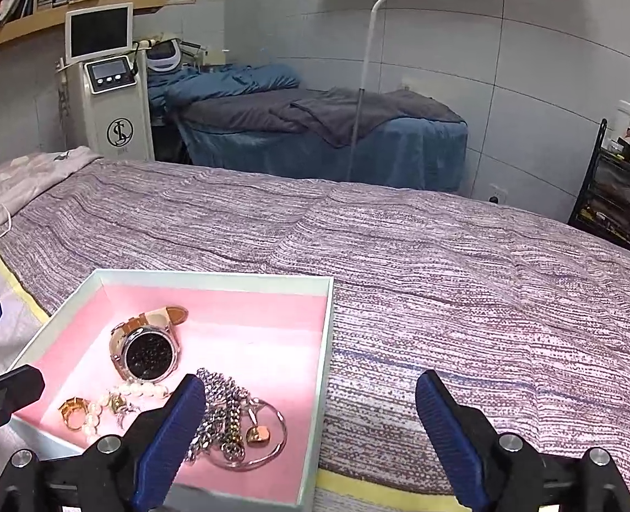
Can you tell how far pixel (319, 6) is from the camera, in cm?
Roughly 157 centimetres.
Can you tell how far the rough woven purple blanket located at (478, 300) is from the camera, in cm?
Roughly 25 centimetres.
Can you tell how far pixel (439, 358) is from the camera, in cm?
Roughly 21 centimetres.
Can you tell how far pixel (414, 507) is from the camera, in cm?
Roughly 12 centimetres.
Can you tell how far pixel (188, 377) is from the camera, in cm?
Roughly 10 centimetres.
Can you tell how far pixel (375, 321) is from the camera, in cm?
Roughly 25 centimetres.
